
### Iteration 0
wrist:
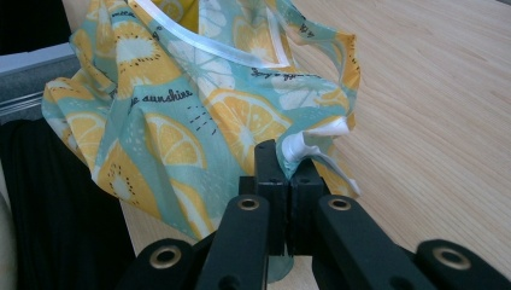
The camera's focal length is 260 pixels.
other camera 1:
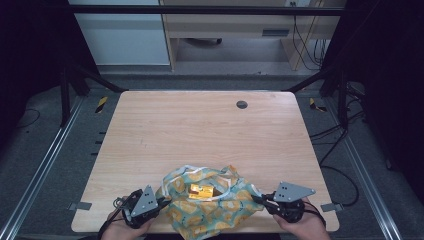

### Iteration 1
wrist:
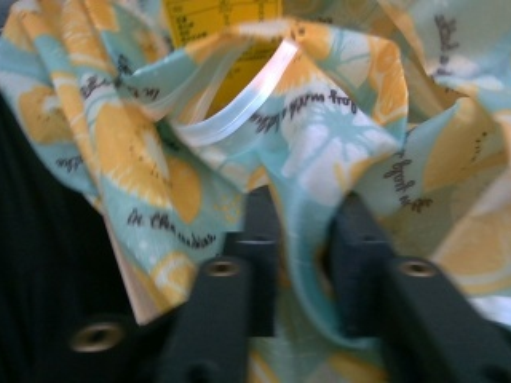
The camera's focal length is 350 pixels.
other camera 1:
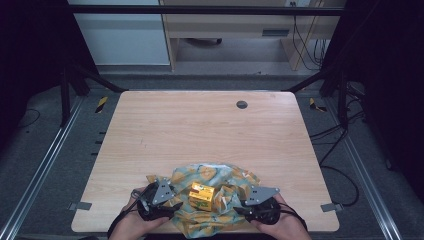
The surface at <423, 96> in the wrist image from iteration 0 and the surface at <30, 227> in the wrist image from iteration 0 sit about three hundred eighty-two millimetres from each other.
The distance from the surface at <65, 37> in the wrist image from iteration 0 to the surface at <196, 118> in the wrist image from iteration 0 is one thousand five hundred fifteen millimetres.
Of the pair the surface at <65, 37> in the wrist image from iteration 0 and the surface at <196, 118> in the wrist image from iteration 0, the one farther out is the surface at <65, 37> in the wrist image from iteration 0.
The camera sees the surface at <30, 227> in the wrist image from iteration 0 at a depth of two hundred twenty-one millimetres.
